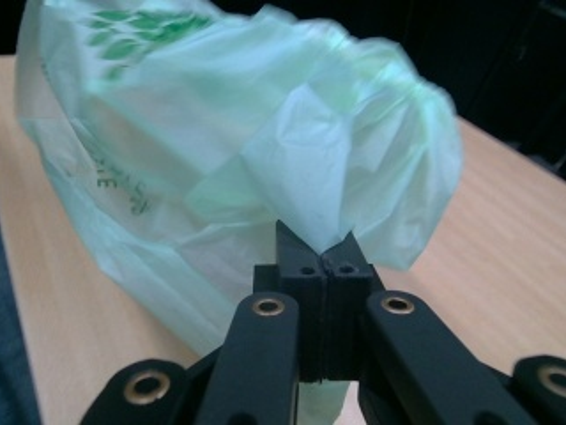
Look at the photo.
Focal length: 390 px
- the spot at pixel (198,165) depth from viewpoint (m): 0.119
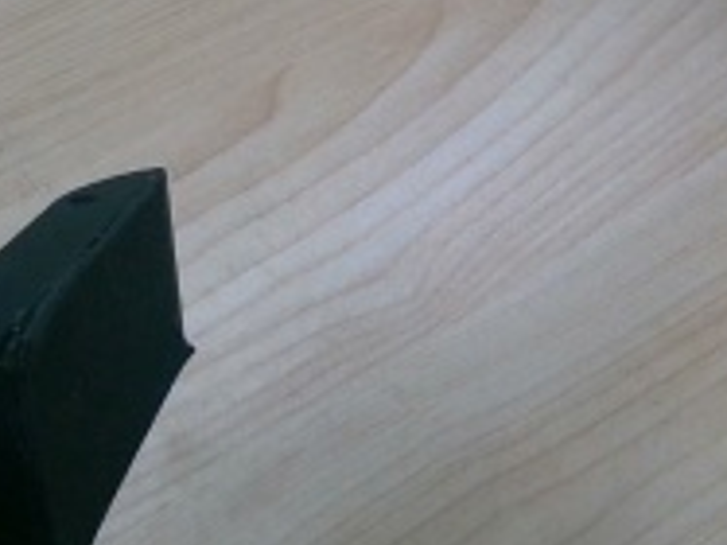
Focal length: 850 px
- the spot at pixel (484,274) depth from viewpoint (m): 0.187
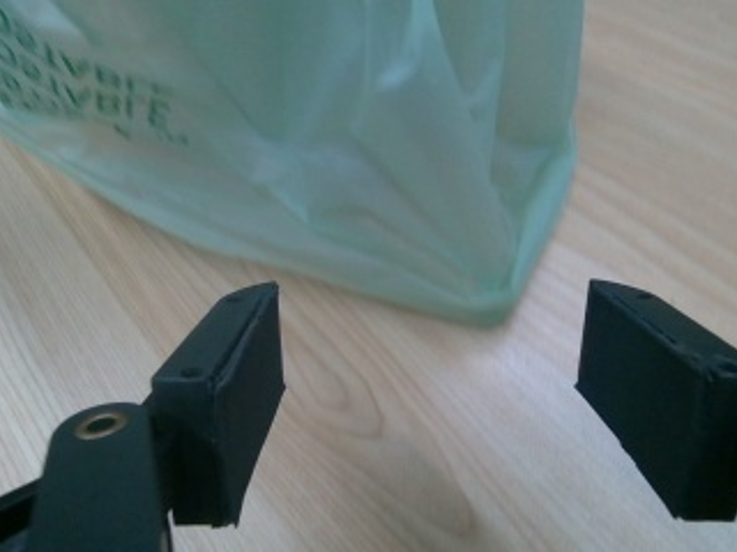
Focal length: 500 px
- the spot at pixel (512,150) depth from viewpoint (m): 0.201
